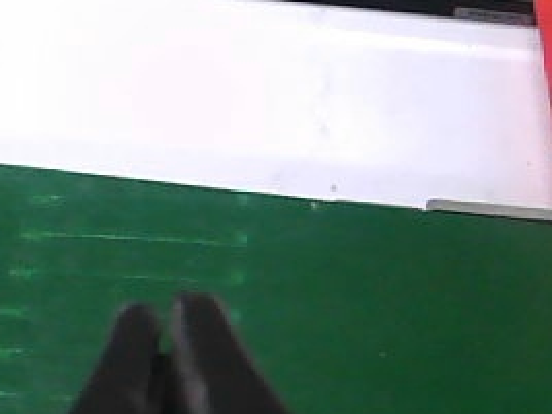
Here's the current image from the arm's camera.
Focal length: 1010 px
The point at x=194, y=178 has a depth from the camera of 18 inches.
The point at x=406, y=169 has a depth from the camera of 18 inches.
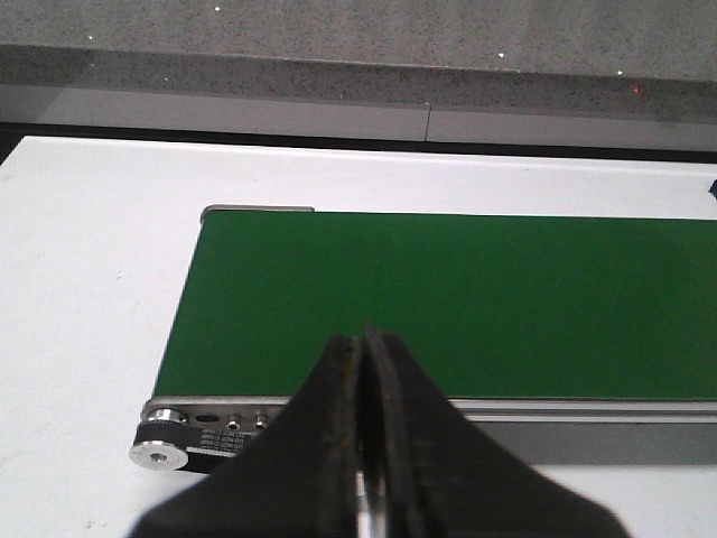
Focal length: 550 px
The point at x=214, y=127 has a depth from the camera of 22 inches.
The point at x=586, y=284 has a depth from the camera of 14 inches.
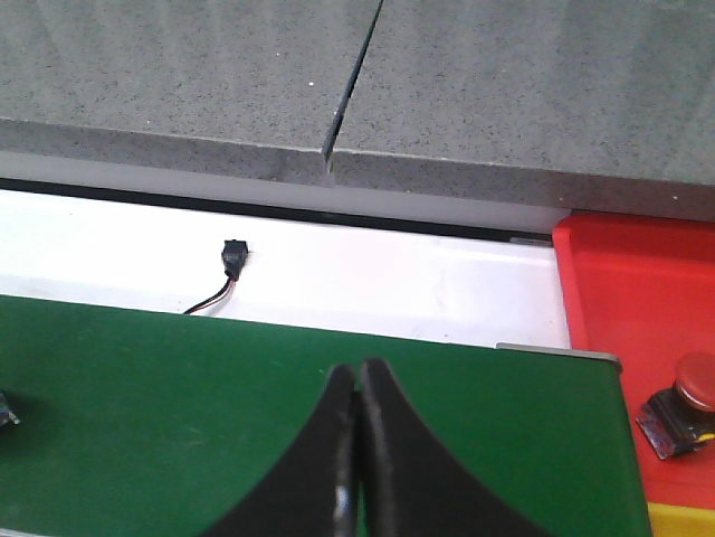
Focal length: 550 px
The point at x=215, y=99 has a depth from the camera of 21 inches.
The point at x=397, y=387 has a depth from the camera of 4 inches.
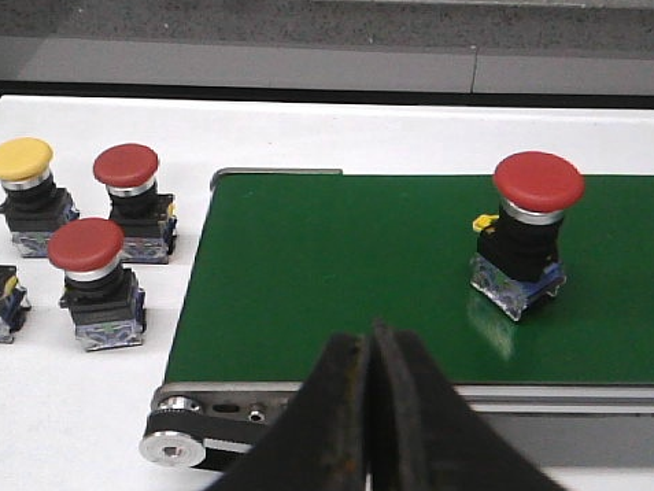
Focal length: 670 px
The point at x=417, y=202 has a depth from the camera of 15 inches.
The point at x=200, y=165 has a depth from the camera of 21 inches.
